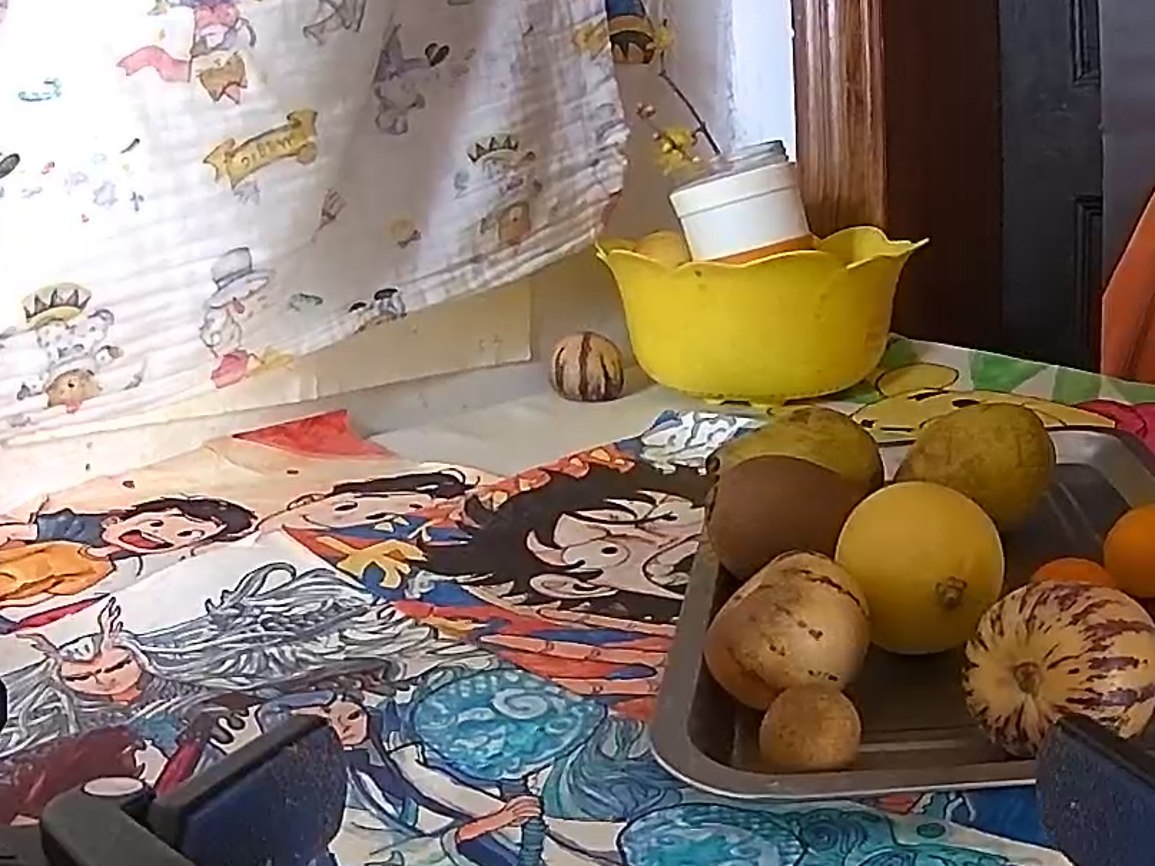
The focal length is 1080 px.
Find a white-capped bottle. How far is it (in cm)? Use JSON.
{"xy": [740, 208], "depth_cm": 65.6}
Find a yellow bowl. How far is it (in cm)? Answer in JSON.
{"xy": [752, 322], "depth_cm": 64.0}
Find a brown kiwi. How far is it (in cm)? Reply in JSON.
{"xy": [783, 516], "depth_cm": 37.9}
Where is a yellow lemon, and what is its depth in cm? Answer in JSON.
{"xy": [919, 566], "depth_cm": 32.1}
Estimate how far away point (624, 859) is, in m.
0.24
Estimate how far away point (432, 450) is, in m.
0.62
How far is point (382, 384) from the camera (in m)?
0.65
